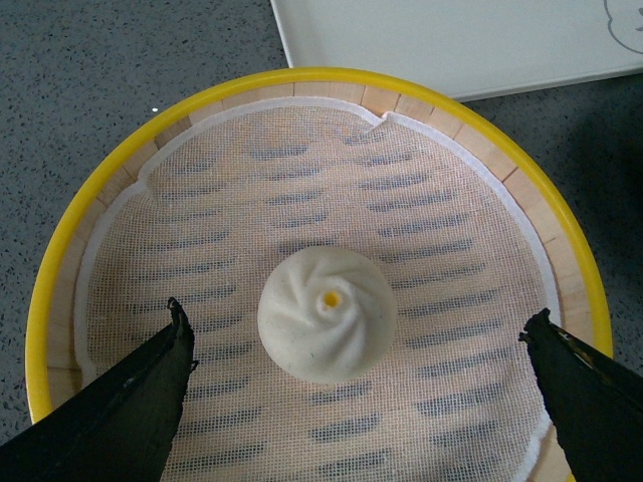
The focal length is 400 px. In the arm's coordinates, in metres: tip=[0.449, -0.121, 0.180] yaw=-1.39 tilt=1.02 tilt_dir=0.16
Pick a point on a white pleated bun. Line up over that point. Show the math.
White pleated bun: pixel (327, 314)
Where the gripper would land: (338, 371)
Error right in the image ≈ -0.005 m
Error up in the image ≈ 0.018 m
Image right, in the arm's axes = (cos(yaw), sin(yaw)) = (cos(-1.39), sin(-1.39)) = (0.180, -0.984)
Image up, in the arm's axes = (-sin(yaw), cos(yaw)) = (0.984, 0.180)
Move = error right × image right + error up × image up = -0.005 × (0.180, -0.984) + 0.018 × (0.984, 0.180) = (0.017, 0.008) m
Target = tip + move = (0.449, -0.121) + (0.017, 0.008) = (0.466, -0.113) m
Length of the move = √(0.017² + 0.008²) = 0.019 m
Lined up before the move (within 0.02 m)? 0.019 < 0.02, so yes
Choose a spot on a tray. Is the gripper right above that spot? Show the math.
Tray: pixel (452, 41)
Where the gripper would land: (338, 371)
Error right in the image ≈ 0.087 m
Error up in the image ≈ 0.236 m
Image right, in the arm's axes = (cos(yaw), sin(yaw)) = (cos(-1.39), sin(-1.39)) = (0.180, -0.984)
Image up, in the arm's axes = (-sin(yaw), cos(yaw)) = (0.984, 0.180)
Move = error right × image right + error up × image up = 0.087 × (0.180, -0.984) + 0.236 × (0.984, 0.180) = (0.248, -0.043) m
Target = tip + move = (0.449, -0.121) + (0.248, -0.043) = (0.697, -0.164) m
Length of the move = √(0.248² + (-0.043)²) = 0.252 m
Lined up (within 0.02 m)? 0.252 ≥ 0.02, so no
